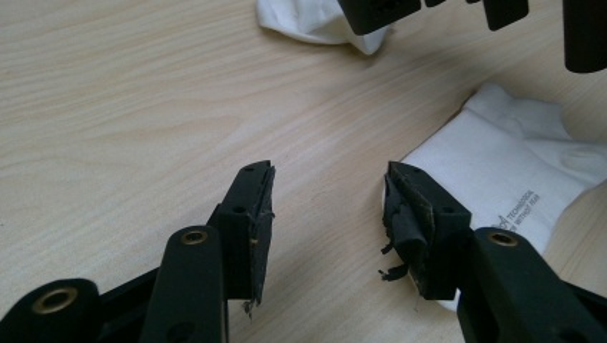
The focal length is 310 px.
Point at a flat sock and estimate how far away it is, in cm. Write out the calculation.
Pixel: (501, 177)
Endpoints: (458, 116), (564, 207)
Apparent size = sqrt((564 - 458)**2 + (207 - 116)**2) = 140 px
Actual size ~ 8.1 cm
Depth = focal length * actual size / apparent size = 310 * 8.1 / 140 = 17.9 cm
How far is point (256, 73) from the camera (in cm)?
19.0
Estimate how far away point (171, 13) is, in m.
0.204
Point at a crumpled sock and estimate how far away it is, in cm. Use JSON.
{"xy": [315, 22], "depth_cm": 20.5}
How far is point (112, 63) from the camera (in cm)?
17.1
